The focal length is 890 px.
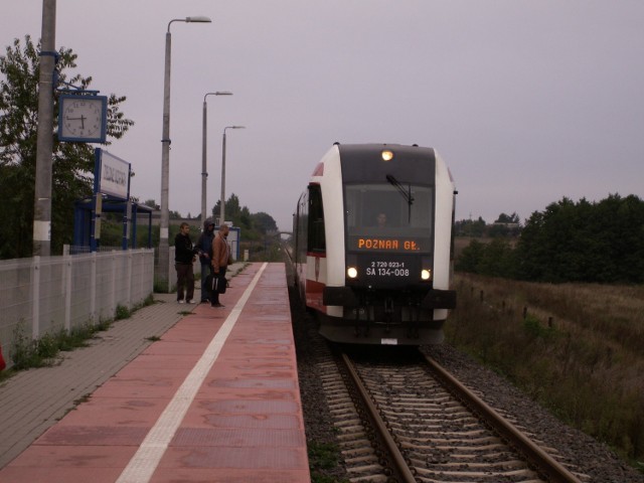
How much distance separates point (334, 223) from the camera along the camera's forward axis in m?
13.3

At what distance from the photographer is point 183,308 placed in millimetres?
19125

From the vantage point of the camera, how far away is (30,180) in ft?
85.3

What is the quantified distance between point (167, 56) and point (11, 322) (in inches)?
610

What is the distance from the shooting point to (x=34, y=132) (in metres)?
26.8

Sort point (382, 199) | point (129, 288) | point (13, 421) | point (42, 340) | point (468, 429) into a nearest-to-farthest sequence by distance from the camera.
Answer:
point (13, 421) < point (468, 429) < point (42, 340) < point (382, 199) < point (129, 288)

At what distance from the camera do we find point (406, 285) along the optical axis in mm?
13133

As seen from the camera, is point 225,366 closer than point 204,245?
Yes

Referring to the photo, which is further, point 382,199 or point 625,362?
point 625,362

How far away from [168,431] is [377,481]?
1.70 m

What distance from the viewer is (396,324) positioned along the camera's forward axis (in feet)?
43.6

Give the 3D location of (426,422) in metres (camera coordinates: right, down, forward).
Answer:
(1.11, 1.92, 9.47)

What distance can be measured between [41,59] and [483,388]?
24.8 ft

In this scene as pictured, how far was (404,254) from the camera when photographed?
13.3 metres

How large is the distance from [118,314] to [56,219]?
1135 centimetres

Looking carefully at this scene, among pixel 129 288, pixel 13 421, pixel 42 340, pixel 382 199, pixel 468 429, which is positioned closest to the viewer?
pixel 13 421

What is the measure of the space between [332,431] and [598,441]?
3064 mm

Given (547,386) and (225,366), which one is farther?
(547,386)

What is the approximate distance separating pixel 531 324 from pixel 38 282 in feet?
46.3

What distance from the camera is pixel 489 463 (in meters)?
7.75

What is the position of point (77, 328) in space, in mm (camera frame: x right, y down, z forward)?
(-3655, 1304, 13359)

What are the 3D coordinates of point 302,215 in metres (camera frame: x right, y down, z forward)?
(-0.42, -0.55, 19.08)

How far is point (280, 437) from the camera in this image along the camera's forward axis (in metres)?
7.04
